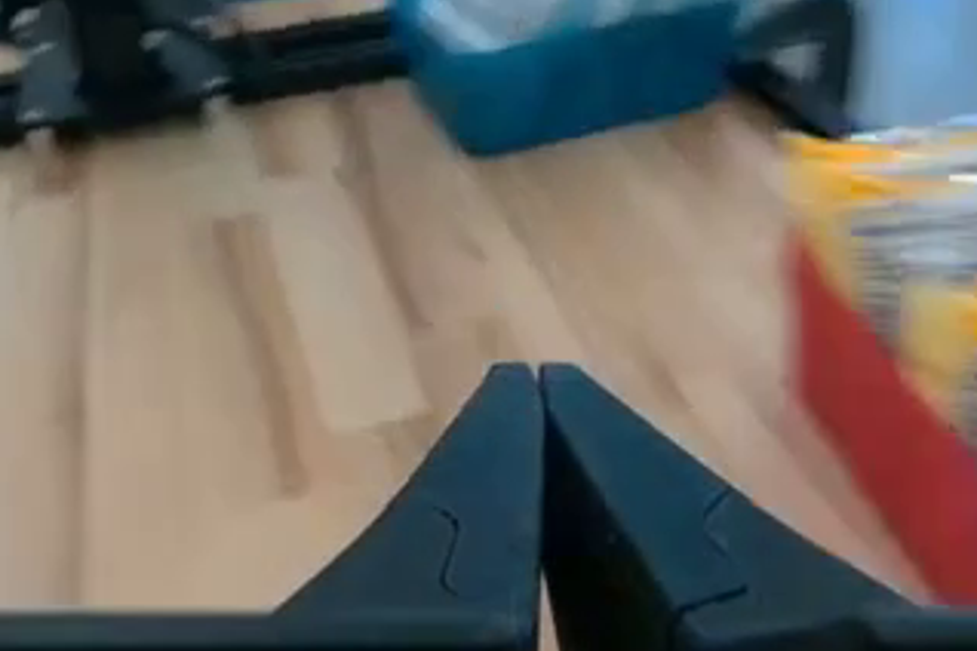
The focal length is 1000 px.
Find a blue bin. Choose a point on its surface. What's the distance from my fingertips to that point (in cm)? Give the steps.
Where the fingertips would meet: pixel (545, 398), depth ≈ 10.9 cm
Blue bin: pixel (585, 81), depth ≈ 54.6 cm
Forward = object depth - fingertip depth = 54.6 - 10.9 = 43.7 cm
Right of the fingertips ≈ 6.4 cm
Down from the fingertips ≈ -9.9 cm
Distance = sqrt(forward^2 + right^2 + down^2) = sqrt(43.7^2 + 6.4^2 + (-9.9)^2) = 45.3 cm
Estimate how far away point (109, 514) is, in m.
0.363
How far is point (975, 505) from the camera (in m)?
0.276
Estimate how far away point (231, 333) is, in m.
0.447
